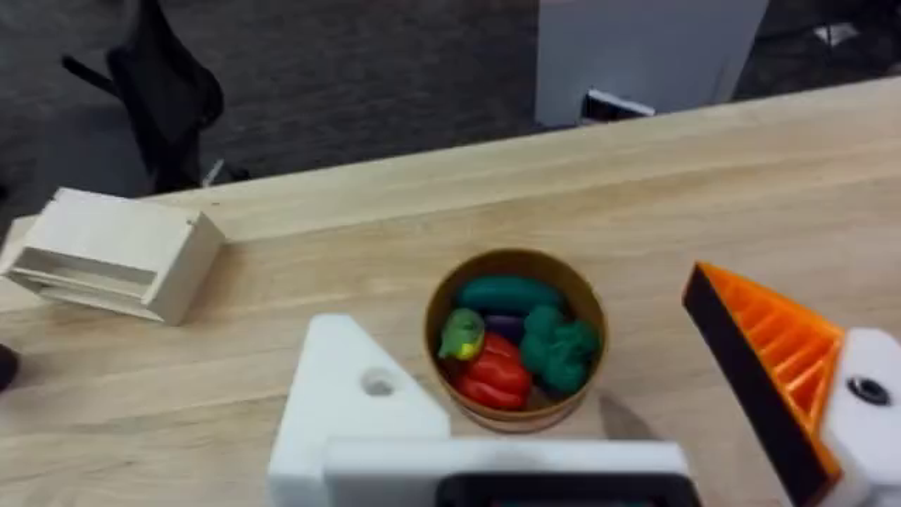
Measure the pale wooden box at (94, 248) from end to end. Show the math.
Actual span ≈ 19.5 cm
Opposite edges: (27, 234), (206, 272)
Apparent span = √((206 - 27)² + (272 - 234)²) = 183 px
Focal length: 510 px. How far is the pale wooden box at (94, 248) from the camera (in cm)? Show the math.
Depth = focal length × actual span / apparent span = 510 × 19.5 / 183 = 54.3 cm
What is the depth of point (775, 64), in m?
1.835
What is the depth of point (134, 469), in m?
0.467
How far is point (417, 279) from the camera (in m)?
0.533
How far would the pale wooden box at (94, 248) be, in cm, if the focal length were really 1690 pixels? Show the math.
Depth = focal length × actual span / apparent span = 1690 × 19.5 / 183 = 180.1 cm
